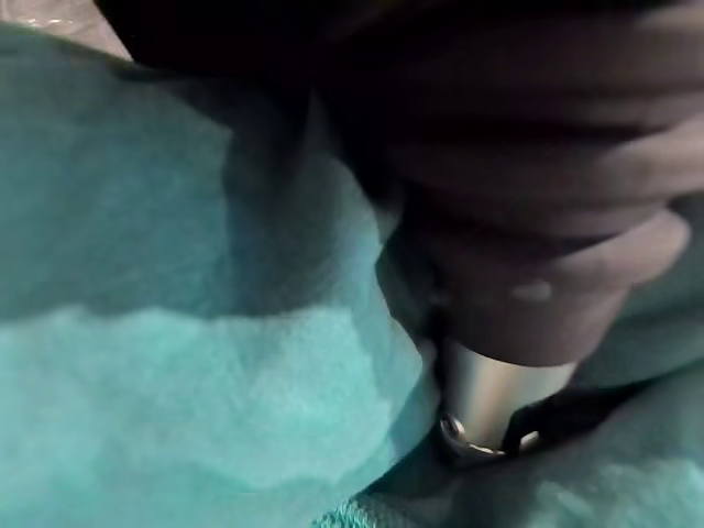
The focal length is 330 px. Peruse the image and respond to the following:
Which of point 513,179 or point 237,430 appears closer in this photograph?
point 237,430

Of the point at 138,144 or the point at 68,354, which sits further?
the point at 68,354

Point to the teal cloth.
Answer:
[165, 385]

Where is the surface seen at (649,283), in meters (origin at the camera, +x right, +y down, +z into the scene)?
(0.064, 0.002, 0.074)

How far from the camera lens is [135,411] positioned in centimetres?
9.7

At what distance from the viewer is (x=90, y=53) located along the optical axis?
62mm

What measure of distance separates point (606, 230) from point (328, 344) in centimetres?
5.4

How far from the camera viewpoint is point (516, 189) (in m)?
0.092

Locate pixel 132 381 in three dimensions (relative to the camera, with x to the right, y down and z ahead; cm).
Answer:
(-6.6, 3.1, 9.7)

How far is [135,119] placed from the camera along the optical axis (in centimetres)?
6.3

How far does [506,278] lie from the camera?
0.065 metres

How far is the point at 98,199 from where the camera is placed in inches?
2.54

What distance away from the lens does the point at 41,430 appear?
0.047m

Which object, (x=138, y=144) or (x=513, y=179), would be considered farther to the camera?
(x=513, y=179)

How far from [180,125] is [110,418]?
81mm

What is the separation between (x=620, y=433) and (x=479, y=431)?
1.26 inches

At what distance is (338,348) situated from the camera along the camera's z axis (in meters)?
0.068
